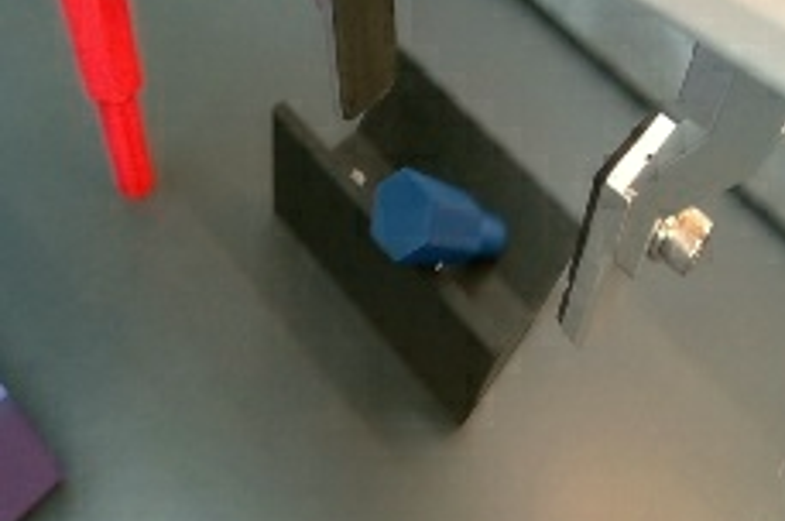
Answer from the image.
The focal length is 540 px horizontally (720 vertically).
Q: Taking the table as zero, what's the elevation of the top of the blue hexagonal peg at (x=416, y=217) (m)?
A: 0.086
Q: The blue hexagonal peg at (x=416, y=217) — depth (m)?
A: 0.170
